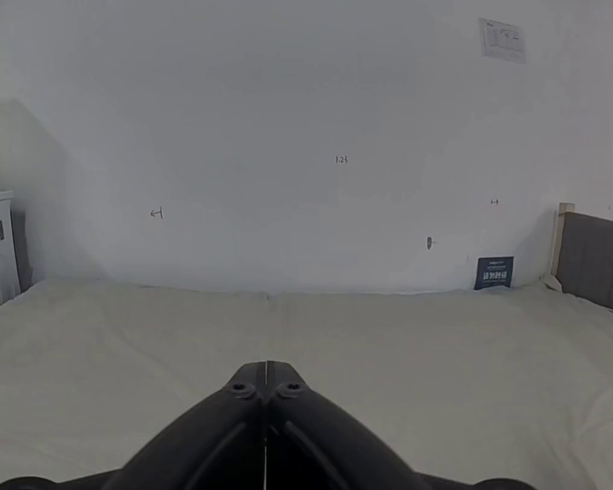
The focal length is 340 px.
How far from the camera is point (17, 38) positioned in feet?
3.028

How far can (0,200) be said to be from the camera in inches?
35.76

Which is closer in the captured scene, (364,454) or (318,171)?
(364,454)

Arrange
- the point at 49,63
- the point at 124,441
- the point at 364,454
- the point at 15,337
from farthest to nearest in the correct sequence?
the point at 49,63 > the point at 15,337 > the point at 124,441 > the point at 364,454

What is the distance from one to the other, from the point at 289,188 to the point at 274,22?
59.2 cm

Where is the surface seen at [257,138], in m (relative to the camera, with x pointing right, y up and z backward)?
(-0.161, 0.357, -1.107)

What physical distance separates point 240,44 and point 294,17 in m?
0.211

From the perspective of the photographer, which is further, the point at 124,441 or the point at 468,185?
the point at 468,185

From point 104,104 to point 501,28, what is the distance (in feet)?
5.177

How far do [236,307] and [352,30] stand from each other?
1006 millimetres

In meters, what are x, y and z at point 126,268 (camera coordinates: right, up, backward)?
(-0.673, -0.099, -1.174)

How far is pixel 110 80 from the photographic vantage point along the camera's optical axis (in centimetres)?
101.8

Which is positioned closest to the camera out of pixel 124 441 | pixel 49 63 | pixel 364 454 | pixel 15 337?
pixel 364 454

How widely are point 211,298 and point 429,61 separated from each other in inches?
43.98

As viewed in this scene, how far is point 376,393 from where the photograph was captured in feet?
2.097

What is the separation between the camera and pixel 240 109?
1081 millimetres

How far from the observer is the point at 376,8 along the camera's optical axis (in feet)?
3.367

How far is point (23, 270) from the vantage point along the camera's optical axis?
1.150 m

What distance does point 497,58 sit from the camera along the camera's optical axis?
1.090m

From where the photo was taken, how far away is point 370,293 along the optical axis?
1.251 metres

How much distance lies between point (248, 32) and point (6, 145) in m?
1.123

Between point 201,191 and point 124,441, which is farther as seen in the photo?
point 201,191

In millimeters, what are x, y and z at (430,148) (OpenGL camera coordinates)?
(449, 332, -1152)
